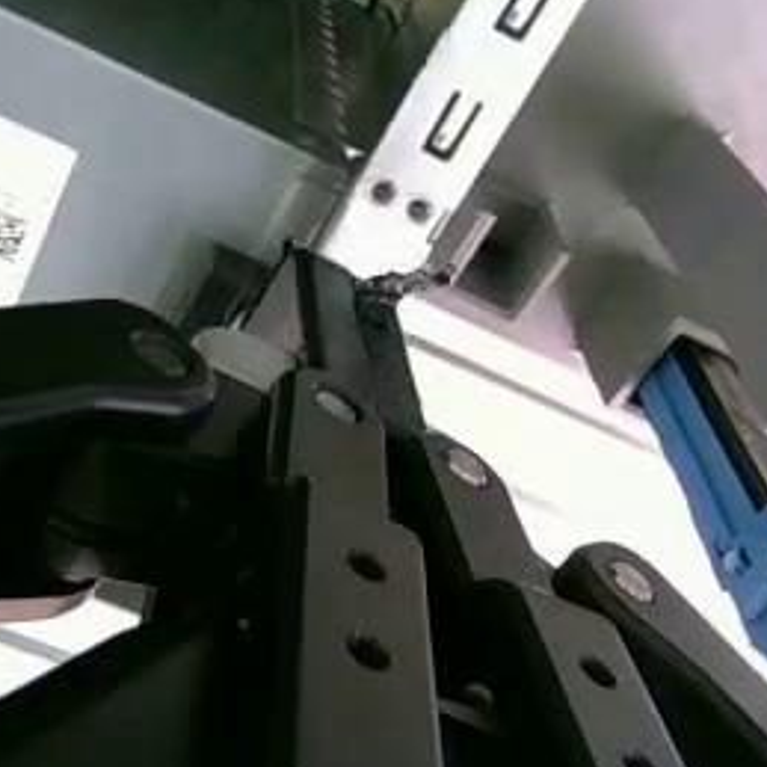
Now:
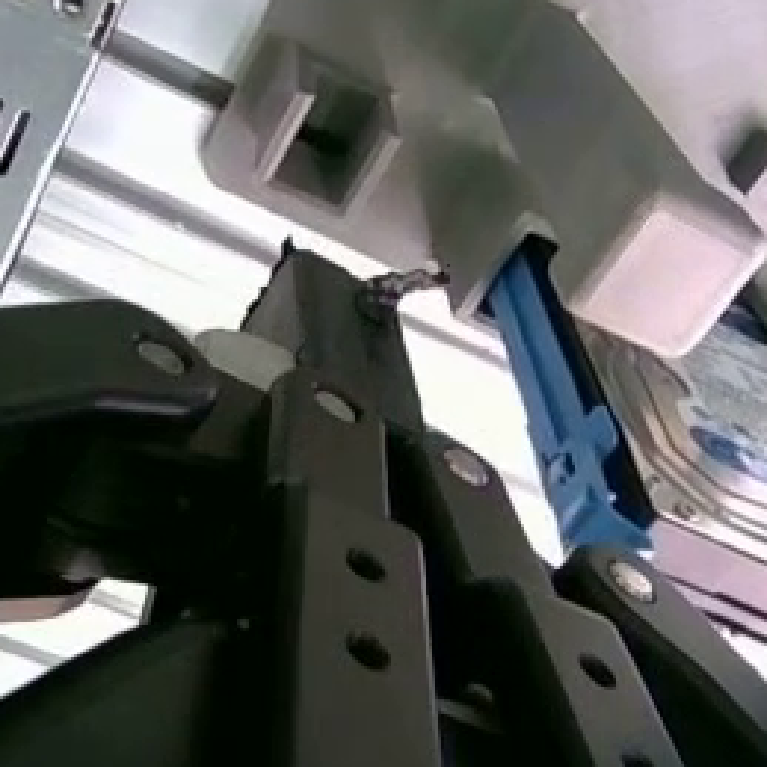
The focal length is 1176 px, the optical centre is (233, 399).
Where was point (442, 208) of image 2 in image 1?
[586, 304]
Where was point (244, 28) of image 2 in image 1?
hidden
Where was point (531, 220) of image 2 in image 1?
[685, 325]
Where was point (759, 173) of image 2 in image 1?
out of view
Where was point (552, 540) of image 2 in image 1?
hidden
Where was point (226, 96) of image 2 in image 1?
hidden
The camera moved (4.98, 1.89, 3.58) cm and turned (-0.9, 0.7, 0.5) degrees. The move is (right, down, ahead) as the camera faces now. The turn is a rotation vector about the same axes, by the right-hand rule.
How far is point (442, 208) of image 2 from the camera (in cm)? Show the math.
In image 1: (586, 304)
Lens distortion: small
Corrected for the turn = (586, 304) rotated by (0.9, -0.7, -0.5) degrees = (570, 283)
Shift in x = 570 − 442 = 128 px
Pixels from centre = 570 − 233 = 337 px
Depth = (focal length × move right − pixels from centre × move ahead) ÷ shift = (1176 × 4.98 − 337 × 3.58) ÷ 128 = (5856.48 − 1206.46) ÷ 128 = 4650.02 ÷ 128 = 36.3 cm
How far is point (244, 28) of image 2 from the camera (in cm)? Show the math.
In image 1: hidden, so can't triangulate
Depth ≈ 33.2 cm
